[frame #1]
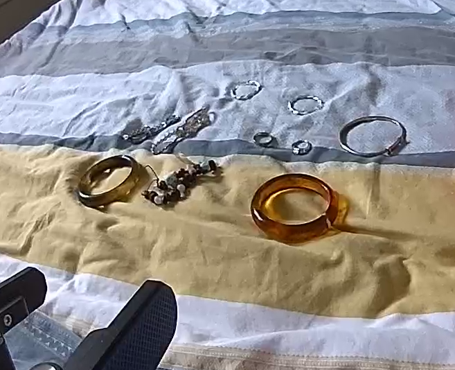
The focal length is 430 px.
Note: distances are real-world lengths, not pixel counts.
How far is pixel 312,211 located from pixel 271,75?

10.2in

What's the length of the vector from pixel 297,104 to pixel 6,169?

15.7in

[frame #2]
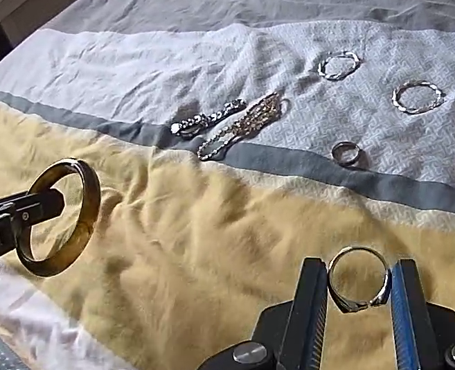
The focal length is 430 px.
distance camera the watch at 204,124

15.5in

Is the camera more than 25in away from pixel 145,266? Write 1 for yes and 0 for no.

0

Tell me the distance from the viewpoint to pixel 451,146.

10.5in

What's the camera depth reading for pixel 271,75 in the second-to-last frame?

22.1in

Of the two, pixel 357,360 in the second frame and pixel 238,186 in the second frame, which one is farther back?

pixel 238,186 in the second frame

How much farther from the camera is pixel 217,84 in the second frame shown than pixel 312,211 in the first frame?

2.6in

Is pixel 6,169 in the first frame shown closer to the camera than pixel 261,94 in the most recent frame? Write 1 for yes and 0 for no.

0

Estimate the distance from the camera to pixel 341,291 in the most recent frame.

9.1in

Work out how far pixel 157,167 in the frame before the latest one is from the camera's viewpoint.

18.1in

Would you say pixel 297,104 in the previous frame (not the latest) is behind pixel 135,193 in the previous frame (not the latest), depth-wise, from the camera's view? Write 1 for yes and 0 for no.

1

